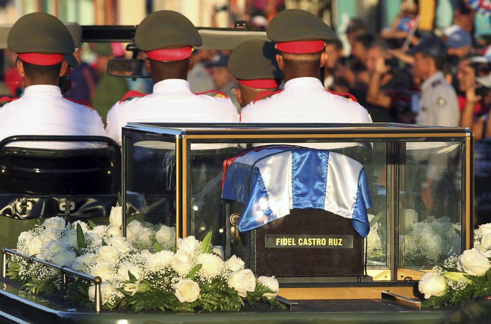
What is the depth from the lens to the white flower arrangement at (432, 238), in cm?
960.2
